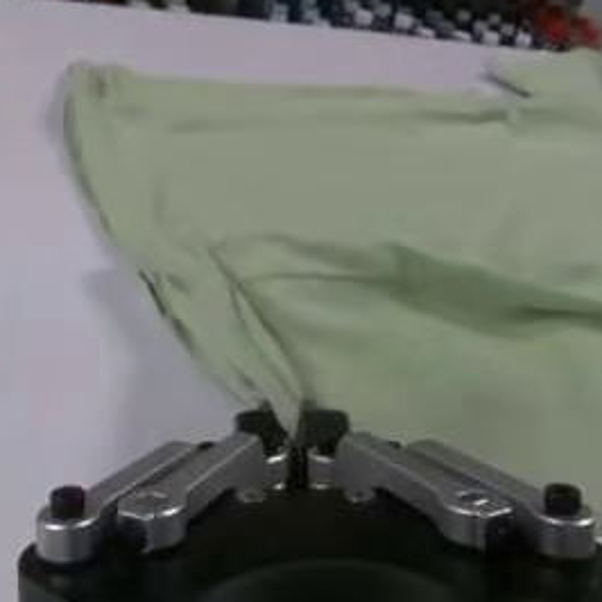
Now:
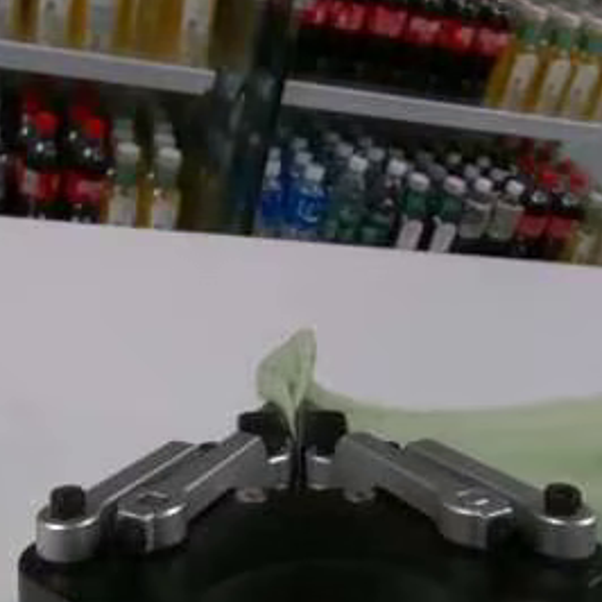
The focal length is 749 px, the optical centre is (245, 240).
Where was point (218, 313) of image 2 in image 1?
[173, 60]
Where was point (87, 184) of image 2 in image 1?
hidden
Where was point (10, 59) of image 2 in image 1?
out of view
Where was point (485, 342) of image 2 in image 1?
[412, 91]
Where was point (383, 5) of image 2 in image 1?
out of view
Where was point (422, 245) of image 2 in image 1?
hidden
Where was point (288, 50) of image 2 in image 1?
out of view
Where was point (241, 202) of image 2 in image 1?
hidden
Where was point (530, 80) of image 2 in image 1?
out of view
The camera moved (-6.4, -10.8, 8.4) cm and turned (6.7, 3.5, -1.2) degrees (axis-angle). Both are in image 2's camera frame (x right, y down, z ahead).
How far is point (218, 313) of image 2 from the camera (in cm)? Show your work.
Same point in image 1: (173, 60)
Lens distortion: small
Without the rotation = (173, 60) rotated by (-6.7, -3.5, 1.2) degrees = (131, 148)
Parallax in y = 148 - 313 = -165 px
Pixels from centre = 148 - 240 = -92 px
Depth = (focal length * move down - pixels from centre * move ahead) / parallax = (749 * (-10.8) - (-92) * 8.4) / (-165) = (-8089.2 - (-772.8)) / (-165) = -7316.4 / (-165) = 44.3 cm
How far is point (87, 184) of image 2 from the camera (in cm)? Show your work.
Same point in image 1: hidden, so can't triangulate
Estimated depth ≈ 122.5 cm
